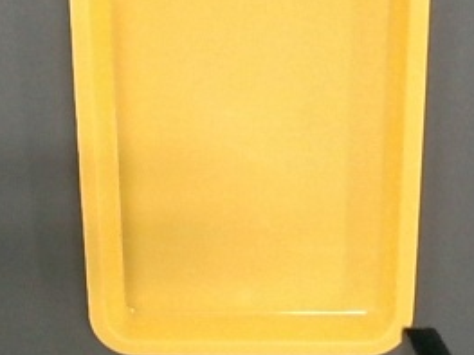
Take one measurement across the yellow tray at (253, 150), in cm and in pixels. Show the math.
Actual span ~ 26.5 cm
Opposite edges: (78, 150), (422, 150)
Span in pixels = 422 - 78 = 344 px
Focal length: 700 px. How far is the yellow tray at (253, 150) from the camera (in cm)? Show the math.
Distance = focal length * actual span / span in pixels = 700 * 26.5 / 344 = 53.9 cm
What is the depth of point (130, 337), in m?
0.582
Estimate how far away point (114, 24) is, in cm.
54.6
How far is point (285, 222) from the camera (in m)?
0.578
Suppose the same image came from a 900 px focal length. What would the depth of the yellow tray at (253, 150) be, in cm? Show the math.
Distance = focal length * actual span / span in pixels = 900 * 26.5 / 344 = 69.3 cm
